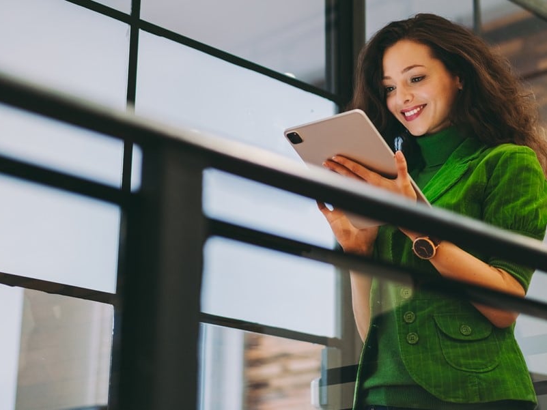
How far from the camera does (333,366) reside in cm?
124

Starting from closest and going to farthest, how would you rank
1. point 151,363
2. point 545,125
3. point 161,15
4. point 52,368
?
point 151,363 → point 52,368 → point 161,15 → point 545,125

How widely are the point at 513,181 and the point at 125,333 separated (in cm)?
89

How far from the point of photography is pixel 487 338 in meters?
1.31

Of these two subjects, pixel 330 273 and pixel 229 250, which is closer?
pixel 229 250

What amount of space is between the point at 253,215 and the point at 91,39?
249 centimetres

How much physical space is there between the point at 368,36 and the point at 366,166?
288 centimetres

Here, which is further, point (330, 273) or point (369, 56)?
point (369, 56)

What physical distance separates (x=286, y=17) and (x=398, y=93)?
92.1 inches

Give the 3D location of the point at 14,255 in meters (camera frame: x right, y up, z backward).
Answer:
(-0.73, -0.14, -2.81)

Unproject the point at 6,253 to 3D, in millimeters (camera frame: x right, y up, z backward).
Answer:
(-751, -137, -2797)

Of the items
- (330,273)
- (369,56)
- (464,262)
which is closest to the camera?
(330,273)

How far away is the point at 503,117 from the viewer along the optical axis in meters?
1.62

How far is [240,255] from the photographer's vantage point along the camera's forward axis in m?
0.83

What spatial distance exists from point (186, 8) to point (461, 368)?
2.52 metres

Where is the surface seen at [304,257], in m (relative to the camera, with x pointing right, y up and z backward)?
(0.03, -0.05, -0.85)

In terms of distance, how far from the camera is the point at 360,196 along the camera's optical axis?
2.61 feet

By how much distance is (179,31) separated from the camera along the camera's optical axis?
3529mm

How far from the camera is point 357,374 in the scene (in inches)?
55.0

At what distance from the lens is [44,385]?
2747mm

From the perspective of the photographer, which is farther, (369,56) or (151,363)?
(369,56)

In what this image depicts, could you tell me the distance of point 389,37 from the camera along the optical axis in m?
1.76

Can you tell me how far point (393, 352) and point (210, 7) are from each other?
2531mm
